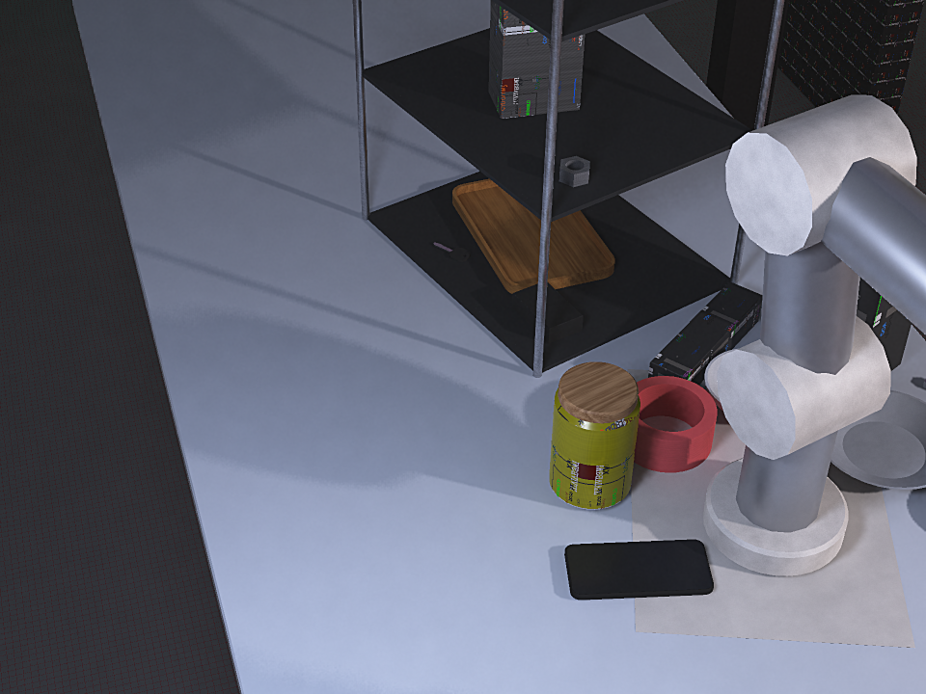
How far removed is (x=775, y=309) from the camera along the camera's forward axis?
1321 mm

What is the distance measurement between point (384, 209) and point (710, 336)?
49.2 cm

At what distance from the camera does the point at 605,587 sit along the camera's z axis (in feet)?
4.737

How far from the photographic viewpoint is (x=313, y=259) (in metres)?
1.861

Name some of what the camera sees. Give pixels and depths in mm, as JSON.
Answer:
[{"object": "jar", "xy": [594, 435], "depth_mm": 1458}]

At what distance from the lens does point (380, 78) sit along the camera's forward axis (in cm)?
177.5

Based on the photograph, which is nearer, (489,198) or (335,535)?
(335,535)

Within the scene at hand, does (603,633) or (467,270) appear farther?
(467,270)

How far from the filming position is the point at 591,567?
4.802ft

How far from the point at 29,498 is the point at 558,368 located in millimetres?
1429

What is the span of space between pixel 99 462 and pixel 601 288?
1.378 metres

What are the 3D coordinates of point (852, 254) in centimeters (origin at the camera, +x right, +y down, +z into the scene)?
(32.1, -7.6, 120.9)

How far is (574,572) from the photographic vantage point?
57.43 inches

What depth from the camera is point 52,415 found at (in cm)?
293.4

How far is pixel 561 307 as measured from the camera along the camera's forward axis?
1744 mm

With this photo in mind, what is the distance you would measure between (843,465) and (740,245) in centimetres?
33.9

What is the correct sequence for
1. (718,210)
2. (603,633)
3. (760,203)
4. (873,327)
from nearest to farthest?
(760,203), (603,633), (873,327), (718,210)

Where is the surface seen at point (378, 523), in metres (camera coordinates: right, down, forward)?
(-0.087, 0.183, 1.517)
